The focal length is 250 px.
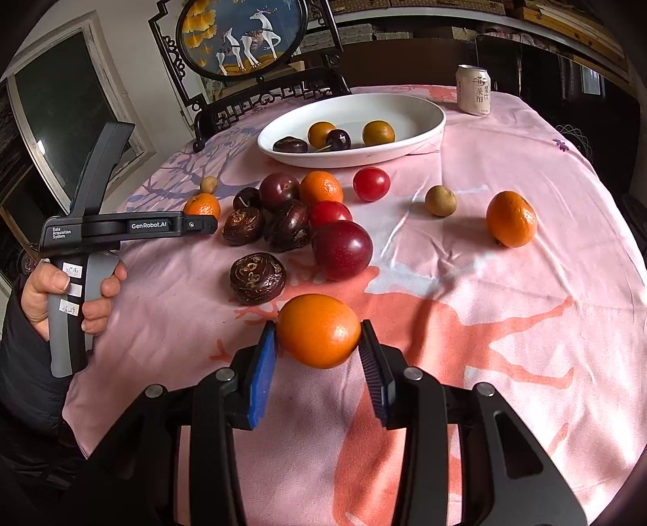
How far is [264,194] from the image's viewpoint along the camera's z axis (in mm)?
212

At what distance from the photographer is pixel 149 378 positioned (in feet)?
0.470

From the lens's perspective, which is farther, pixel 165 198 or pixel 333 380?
pixel 165 198

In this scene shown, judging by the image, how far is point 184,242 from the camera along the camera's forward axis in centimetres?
24.8

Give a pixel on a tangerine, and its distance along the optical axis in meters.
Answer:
[512,219], 0.126 meters

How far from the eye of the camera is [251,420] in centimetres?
6.3

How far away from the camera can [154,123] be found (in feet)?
3.325

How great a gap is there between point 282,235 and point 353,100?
0.339 m

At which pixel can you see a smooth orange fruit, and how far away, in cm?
(318, 330), 10.4 cm

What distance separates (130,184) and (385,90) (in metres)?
1.250

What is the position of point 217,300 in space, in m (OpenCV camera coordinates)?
(-0.079, 0.028, 0.180)

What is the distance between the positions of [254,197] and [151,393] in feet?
0.663

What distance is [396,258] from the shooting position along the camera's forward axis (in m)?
0.166

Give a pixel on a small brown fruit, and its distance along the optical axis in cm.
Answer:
[441, 200], 16.9 cm

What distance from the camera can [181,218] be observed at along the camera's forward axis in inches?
6.48

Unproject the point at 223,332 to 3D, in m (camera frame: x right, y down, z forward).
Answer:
(-0.065, 0.046, 0.155)

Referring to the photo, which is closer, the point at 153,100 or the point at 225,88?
the point at 153,100

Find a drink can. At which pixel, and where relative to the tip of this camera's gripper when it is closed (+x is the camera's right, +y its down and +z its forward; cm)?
(473,90), offset (25.5, -32.8, 15.1)

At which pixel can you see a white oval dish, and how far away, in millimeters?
(421, 121), 288 millimeters

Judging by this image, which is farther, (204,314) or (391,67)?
(391,67)

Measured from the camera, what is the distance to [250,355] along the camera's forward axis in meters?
0.090

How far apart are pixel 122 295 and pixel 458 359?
31.9cm
